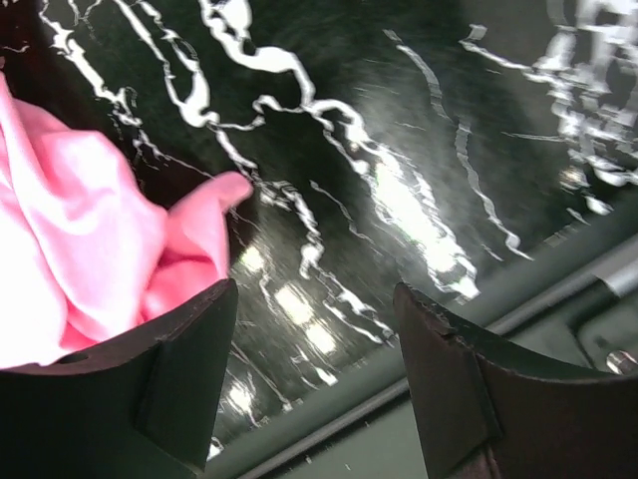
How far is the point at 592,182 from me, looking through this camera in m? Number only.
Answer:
0.213
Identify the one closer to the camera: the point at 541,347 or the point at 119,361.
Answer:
point at 119,361
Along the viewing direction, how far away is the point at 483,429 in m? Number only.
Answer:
0.072
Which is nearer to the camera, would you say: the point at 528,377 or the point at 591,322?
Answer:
point at 528,377
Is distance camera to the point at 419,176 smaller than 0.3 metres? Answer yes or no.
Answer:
yes
